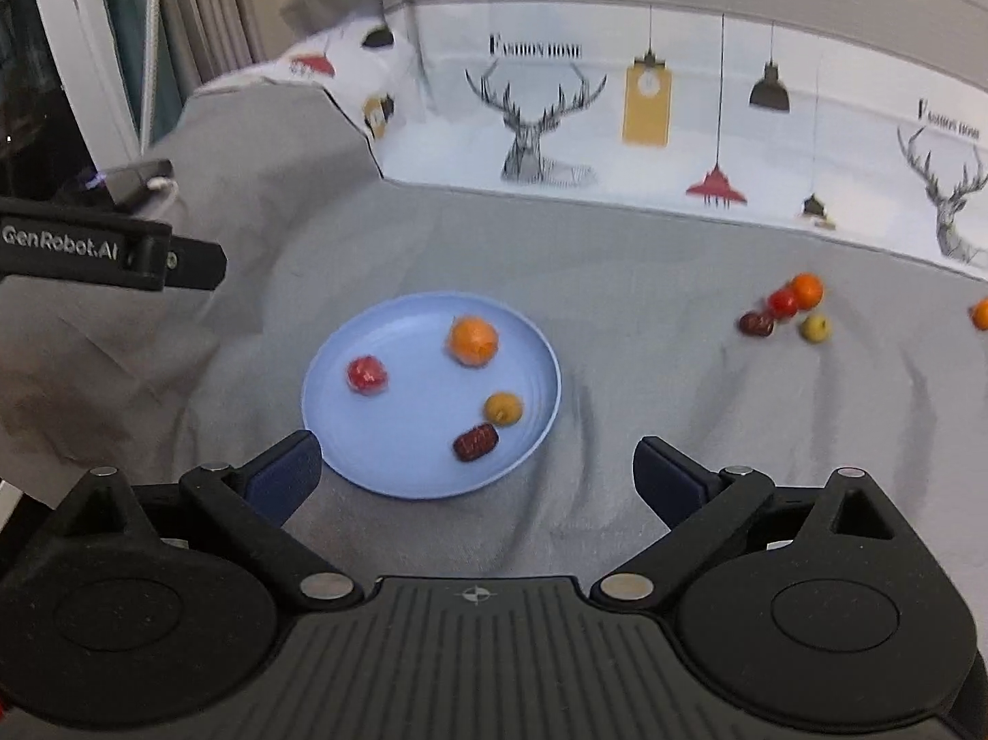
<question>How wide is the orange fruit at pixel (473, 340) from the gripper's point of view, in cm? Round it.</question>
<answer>4 cm</answer>
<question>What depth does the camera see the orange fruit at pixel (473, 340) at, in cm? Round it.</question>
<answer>40 cm</answer>
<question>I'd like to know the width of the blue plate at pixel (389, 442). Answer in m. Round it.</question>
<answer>0.20 m</answer>
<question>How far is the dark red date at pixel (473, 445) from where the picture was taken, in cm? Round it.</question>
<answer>35 cm</answer>
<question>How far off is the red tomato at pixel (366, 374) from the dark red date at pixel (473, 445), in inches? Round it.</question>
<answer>4 in</answer>
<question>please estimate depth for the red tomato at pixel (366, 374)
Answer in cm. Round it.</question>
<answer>39 cm</answer>
